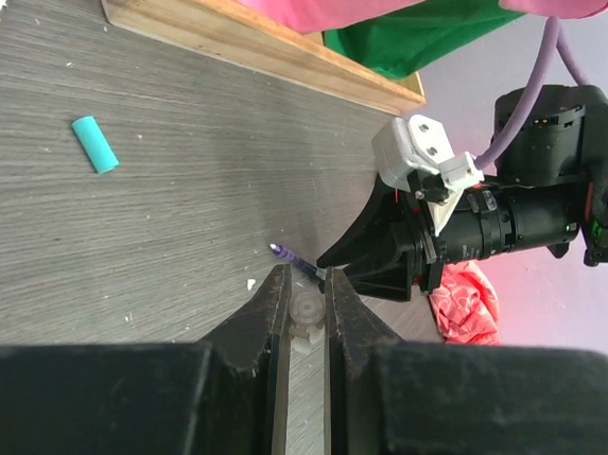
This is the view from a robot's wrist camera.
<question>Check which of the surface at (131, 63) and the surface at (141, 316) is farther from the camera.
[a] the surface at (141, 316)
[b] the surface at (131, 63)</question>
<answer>[b]</answer>
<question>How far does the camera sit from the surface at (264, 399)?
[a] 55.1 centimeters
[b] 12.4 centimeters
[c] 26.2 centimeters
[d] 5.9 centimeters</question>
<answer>[d]</answer>
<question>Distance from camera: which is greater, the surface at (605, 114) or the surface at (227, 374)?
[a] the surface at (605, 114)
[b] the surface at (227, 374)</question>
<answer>[a]</answer>
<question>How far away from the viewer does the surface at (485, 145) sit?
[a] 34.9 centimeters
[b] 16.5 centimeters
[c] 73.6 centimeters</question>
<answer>[c]</answer>
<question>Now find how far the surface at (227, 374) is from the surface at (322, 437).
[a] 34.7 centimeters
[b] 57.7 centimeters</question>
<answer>[a]</answer>
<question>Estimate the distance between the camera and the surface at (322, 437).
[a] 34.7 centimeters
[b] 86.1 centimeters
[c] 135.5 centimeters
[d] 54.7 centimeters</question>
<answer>[a]</answer>
